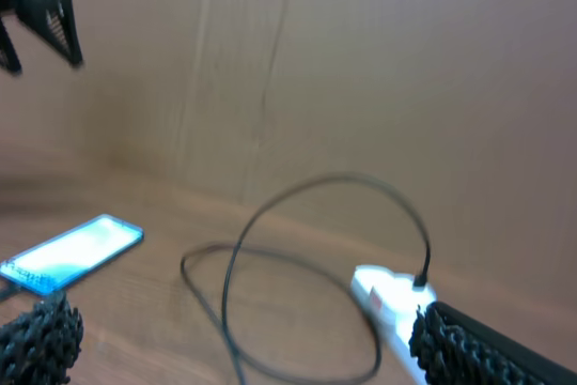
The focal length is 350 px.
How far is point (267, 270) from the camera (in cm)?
48.0
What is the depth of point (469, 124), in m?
0.538
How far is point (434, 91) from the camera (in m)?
0.537
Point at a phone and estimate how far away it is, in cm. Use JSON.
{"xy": [56, 263], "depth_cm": 38.9}
